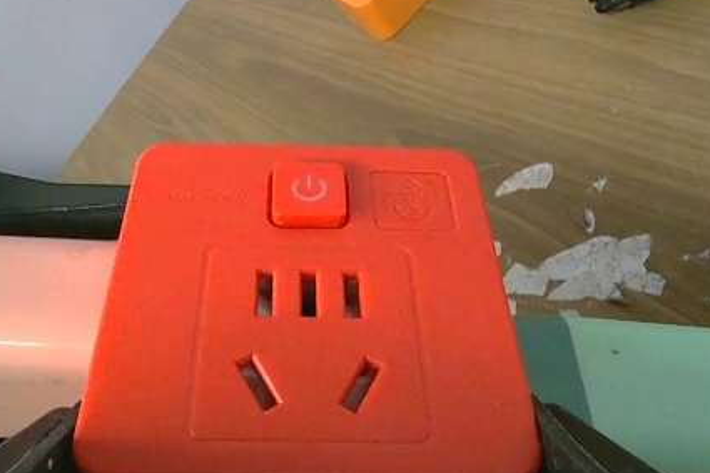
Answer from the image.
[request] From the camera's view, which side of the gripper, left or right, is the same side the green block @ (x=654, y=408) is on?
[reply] right
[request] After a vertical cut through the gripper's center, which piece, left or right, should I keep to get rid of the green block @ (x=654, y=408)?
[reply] left
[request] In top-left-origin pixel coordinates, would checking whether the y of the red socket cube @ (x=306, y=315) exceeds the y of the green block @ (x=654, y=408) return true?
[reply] no
